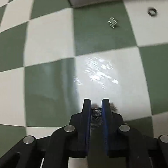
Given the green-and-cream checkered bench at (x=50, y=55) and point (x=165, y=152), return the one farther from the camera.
green-and-cream checkered bench at (x=50, y=55)

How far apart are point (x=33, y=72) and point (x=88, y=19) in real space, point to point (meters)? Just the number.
0.10

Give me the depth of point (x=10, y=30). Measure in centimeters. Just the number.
19

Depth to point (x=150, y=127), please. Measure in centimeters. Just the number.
12

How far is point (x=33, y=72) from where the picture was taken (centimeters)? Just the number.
16

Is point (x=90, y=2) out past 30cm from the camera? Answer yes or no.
No

